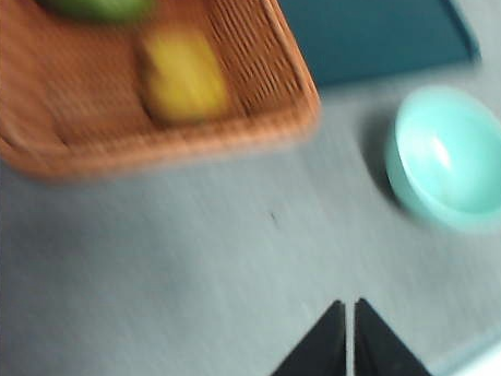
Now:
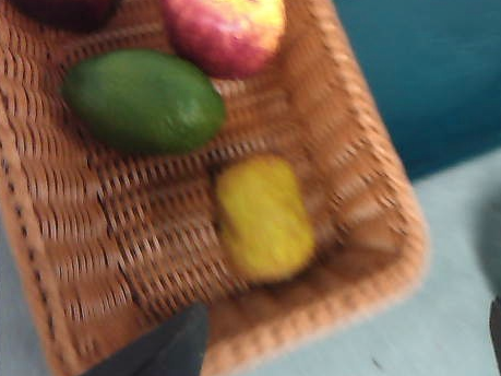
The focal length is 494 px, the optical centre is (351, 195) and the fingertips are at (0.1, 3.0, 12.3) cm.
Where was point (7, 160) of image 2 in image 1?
out of view
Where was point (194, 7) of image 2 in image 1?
out of view
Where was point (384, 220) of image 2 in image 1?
[282, 80]
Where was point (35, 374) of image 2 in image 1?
out of view
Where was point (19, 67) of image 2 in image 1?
out of view
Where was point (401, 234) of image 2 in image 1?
[295, 89]
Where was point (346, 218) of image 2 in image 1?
[250, 92]
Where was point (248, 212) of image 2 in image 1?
[170, 57]
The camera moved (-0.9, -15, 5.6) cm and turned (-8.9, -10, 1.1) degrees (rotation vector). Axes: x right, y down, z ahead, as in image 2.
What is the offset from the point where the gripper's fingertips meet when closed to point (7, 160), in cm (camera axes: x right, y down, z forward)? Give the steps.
Same point in image 1: out of view, so can't triangulate
Depth by eye ≈ 23.5 cm
Right of the camera ≈ -16.2 cm
Down from the camera ≈ -1.7 cm
From the fingertips = (right, down, depth) - fingertips = (-16.2, -1.7, 23.5) - (0.1, 3.0, 12.3) = (-16.3, -4.7, 11.2) cm
Between the fingers? no
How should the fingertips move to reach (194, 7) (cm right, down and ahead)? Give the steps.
Same point in image 1: out of view, so can't triangulate
Depth by eye ≈ 26.7 cm
Right of the camera = (x - centre x) * depth / focal length = (194 - 351) * 26.7 / 494 = -8.5 cm
Down from the camera = (y - centre y) * depth / focal length = (7 - 195) * 26.7 / 494 = -10.2 cm
From the fingertips = (right, down, depth) - fingertips = (-8.5, -10.2, 26.7) - (0.1, 3.0, 12.3) = (-8.6, -13.2, 14.4) cm
Between the fingers? no
